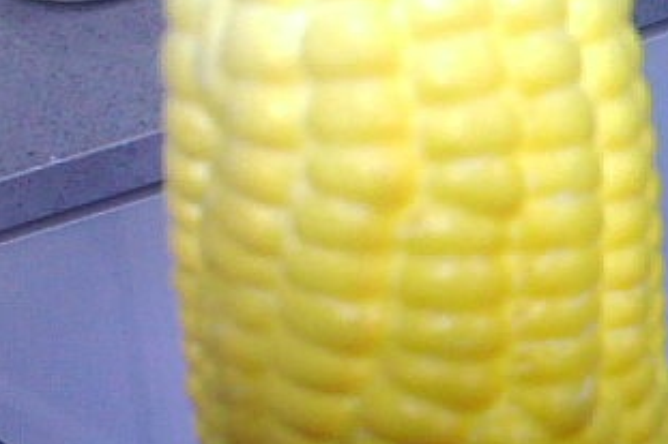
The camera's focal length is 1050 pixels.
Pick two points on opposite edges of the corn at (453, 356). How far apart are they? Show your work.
Real span: about 4.3 cm
Edges: (192, 376), (664, 340)
Span in pixels = sqrt((664 - 192)^2 + (376 - 340)^2) = 473 px
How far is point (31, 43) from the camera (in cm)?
63.8
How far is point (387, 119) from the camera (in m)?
0.080
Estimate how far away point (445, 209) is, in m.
0.082
